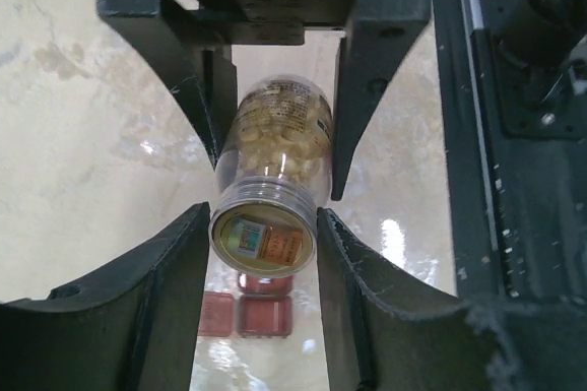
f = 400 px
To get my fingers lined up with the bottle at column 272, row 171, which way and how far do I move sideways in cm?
right by 0.4 centimetres
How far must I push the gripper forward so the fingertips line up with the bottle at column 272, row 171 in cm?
1.4 centimetres
